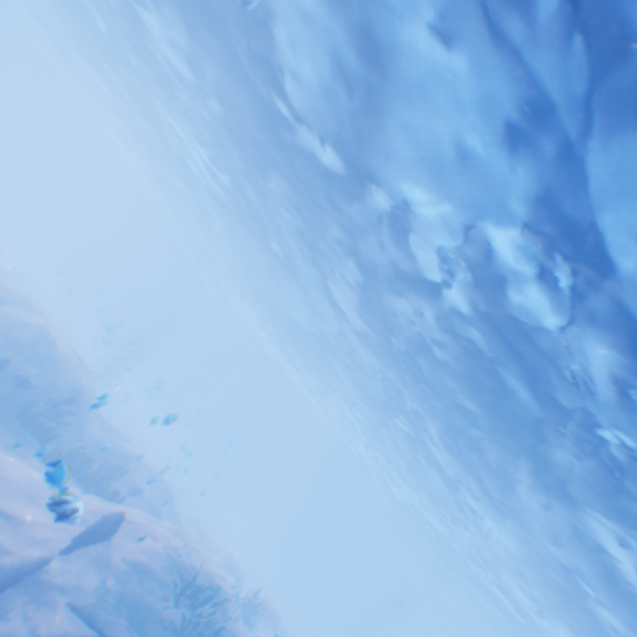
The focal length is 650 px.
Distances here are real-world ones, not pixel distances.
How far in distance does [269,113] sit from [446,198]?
9326mm

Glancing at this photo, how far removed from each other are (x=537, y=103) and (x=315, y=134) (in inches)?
394

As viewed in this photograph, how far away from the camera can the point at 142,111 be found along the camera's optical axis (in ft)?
140

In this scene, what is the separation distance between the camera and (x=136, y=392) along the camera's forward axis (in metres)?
66.6

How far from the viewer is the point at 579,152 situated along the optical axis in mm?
9912

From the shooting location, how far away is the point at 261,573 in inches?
2142

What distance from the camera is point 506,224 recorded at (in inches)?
511

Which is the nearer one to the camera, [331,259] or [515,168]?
[515,168]

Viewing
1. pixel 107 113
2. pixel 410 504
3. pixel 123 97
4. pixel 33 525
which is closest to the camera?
pixel 33 525

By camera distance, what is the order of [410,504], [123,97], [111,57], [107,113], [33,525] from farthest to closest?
[107,113], [410,504], [123,97], [111,57], [33,525]

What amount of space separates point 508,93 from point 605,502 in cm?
1162

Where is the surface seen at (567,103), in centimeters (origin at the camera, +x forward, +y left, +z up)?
(958, -377, 317)

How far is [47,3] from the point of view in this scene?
48.5 m

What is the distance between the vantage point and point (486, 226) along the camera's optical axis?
45.1 feet

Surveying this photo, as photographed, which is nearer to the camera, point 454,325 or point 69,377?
point 454,325

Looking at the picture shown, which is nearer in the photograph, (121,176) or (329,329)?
(329,329)

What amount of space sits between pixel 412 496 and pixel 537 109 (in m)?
38.8

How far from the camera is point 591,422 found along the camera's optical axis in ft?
48.0

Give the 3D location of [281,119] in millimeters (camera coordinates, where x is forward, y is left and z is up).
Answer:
(21258, 979, 6083)

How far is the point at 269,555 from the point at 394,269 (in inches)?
2317

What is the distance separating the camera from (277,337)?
54397 mm

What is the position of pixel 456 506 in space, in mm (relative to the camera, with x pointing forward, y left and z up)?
(34086, -7738, -10485)

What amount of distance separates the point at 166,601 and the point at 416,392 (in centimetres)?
1429
